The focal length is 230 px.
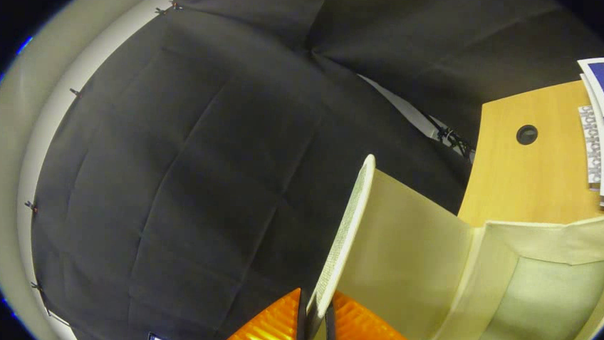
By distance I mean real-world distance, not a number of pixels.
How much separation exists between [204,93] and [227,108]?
0.410 feet

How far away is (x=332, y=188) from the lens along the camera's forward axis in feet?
2.690

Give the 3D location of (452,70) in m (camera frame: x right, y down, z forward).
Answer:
(0.426, -0.353, 0.523)

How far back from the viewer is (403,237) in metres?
0.176

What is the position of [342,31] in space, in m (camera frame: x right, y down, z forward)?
(0.123, -0.541, 0.644)

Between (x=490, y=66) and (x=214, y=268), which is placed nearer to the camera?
(x=490, y=66)

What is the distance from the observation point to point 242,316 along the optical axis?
28.78 inches

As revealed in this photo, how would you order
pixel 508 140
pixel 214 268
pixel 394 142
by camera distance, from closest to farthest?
pixel 508 140 < pixel 214 268 < pixel 394 142

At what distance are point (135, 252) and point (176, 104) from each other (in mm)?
670

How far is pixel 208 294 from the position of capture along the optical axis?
721 mm

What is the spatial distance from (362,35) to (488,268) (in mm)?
765

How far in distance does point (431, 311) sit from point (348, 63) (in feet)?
2.986

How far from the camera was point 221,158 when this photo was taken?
78.6 cm

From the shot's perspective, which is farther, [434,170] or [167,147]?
[434,170]

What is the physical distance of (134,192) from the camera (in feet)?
2.363

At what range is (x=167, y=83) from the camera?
2.542ft

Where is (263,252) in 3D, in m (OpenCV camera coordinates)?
(-0.139, 0.331, 0.771)

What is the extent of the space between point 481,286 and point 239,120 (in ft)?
2.745

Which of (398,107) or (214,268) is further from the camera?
(398,107)

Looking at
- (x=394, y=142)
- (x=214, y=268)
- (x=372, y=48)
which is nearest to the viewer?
(x=372, y=48)

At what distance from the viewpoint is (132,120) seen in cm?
74.5

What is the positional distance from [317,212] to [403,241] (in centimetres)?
64.4

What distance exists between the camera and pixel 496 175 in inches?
15.31
